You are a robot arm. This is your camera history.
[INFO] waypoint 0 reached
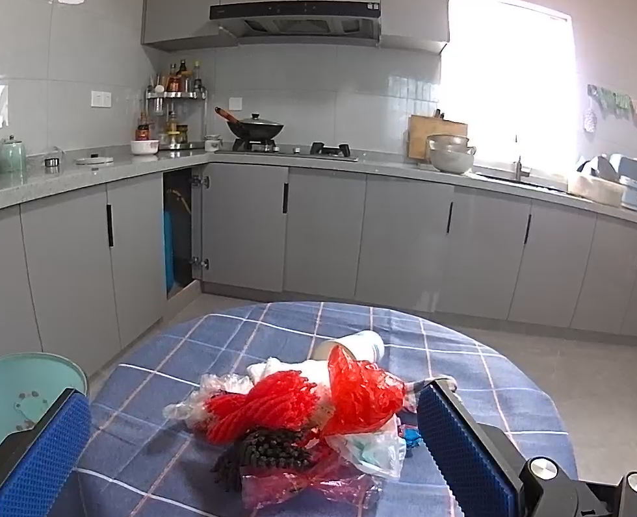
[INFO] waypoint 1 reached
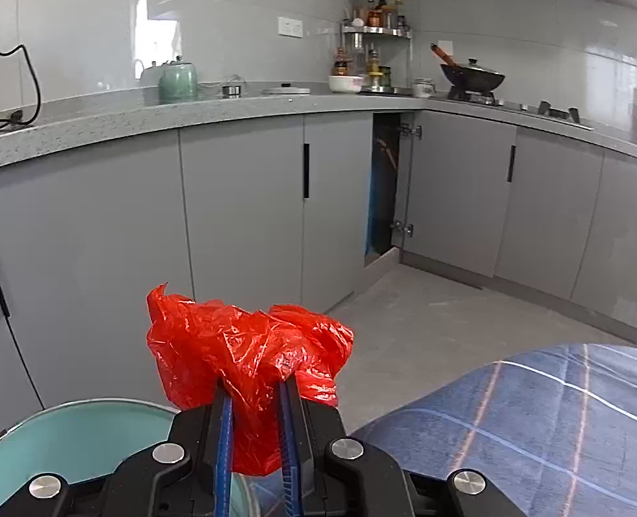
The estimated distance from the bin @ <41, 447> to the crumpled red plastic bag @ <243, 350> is twenty-eight centimetres.
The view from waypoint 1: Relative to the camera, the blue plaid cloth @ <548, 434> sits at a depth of twenty-five centimetres.
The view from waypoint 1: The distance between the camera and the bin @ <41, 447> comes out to twenty-four centimetres.
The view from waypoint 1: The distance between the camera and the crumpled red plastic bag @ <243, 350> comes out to ten centimetres.
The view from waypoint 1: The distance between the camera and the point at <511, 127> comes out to one hundred forty-three centimetres.
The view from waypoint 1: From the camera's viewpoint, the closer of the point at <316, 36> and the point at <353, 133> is the point at <353, 133>.
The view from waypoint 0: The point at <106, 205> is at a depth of one hundred twenty-two centimetres.
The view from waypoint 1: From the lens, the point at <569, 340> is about one hundred thirty-eight centimetres away.
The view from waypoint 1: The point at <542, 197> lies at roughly one hundred forty-five centimetres from the camera.
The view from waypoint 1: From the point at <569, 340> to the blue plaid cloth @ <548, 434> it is one hundred forty-four centimetres.
